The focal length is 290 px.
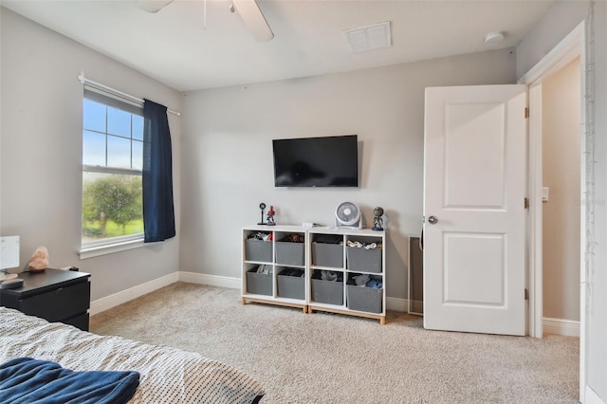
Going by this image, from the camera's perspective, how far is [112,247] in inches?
112

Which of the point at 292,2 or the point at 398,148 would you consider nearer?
the point at 292,2

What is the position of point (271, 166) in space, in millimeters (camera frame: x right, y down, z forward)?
(-368, -412, 3312)

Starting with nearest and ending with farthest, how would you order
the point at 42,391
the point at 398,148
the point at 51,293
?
1. the point at 42,391
2. the point at 51,293
3. the point at 398,148

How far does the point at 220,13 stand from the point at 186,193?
2237mm

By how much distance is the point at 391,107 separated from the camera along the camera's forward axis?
2873mm

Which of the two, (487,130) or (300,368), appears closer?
(300,368)

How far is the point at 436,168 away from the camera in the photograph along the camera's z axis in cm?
242

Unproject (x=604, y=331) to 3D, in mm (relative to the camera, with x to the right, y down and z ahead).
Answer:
(1510, 649, 1433)

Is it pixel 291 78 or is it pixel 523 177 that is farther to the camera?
pixel 291 78

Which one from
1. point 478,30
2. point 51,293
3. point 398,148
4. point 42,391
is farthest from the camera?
point 398,148

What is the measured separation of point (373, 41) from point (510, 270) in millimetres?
2200

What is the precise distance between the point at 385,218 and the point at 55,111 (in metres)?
3.08

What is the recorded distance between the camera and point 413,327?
2.48m

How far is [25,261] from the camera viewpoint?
2189 millimetres

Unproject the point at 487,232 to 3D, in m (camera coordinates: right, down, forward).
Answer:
(1.50, 0.25, 2.34)

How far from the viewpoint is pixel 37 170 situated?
89.3 inches

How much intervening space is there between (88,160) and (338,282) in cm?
262

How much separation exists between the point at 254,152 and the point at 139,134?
1279 millimetres

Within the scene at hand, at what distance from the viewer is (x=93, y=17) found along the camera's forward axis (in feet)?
7.09

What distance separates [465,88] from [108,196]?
349cm

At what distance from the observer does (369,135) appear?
295cm

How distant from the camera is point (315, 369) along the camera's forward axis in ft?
6.15
